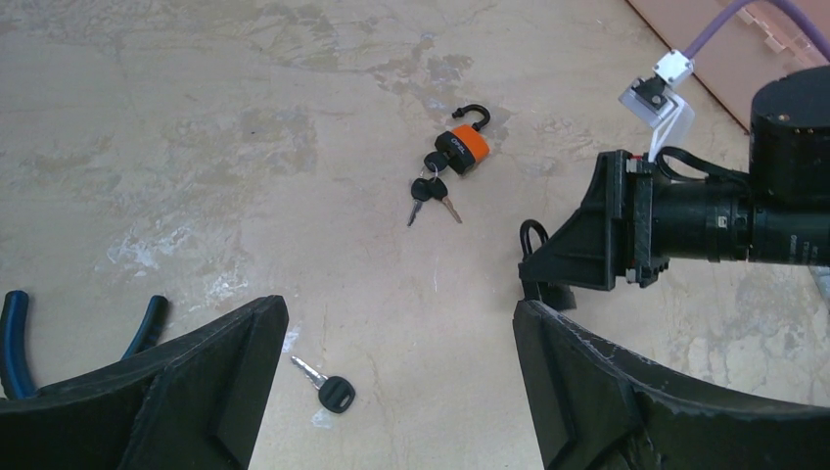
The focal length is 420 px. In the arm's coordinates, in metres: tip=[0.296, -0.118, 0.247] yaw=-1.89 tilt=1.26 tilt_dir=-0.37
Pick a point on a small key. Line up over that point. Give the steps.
Small key: pixel (336, 394)
Going straight down, the gripper lands at: (365, 376)
Error right in the image ≈ -0.023 m
Error up in the image ≈ -0.015 m
Image right, in the arm's axes = (cos(yaw), sin(yaw)) = (cos(-1.89), sin(-1.89)) = (-0.314, -0.949)
Image up, in the arm's axes = (-sin(yaw), cos(yaw)) = (0.949, -0.314)
Move = error right · image right + error up · image up = -0.023 · (-0.314, -0.949) + (-0.015) · (0.949, -0.314) = (-0.007, 0.027) m
Target = tip + move = (0.296, -0.118) + (-0.007, 0.027) = (0.289, -0.091) m
Length of the move = √((-0.007)² + 0.027²) = 0.028 m
Already lined up (within 0.02 m)? 0.028 ≥ 0.02, so no
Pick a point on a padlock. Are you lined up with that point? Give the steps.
Padlock: pixel (465, 147)
Going straight down, the gripper lands at: (365, 376)
Error right in the image ≈ 0.089 m
Error up in the image ≈ 0.224 m
Image right, in the arm's axes = (cos(yaw), sin(yaw)) = (cos(-1.89), sin(-1.89)) = (-0.314, -0.949)
Image up, in the arm's axes = (-sin(yaw), cos(yaw)) = (0.949, -0.314)
Move = error right · image right + error up · image up = 0.089 · (-0.314, -0.949) + 0.224 · (0.949, -0.314) = (0.185, -0.155) m
Target = tip + move = (0.296, -0.118) + (0.185, -0.155) = (0.481, -0.273) m
Length of the move = √(0.185² + (-0.155)²) = 0.241 m
Lined up (within 0.02 m)? 0.241 ≥ 0.02, so no
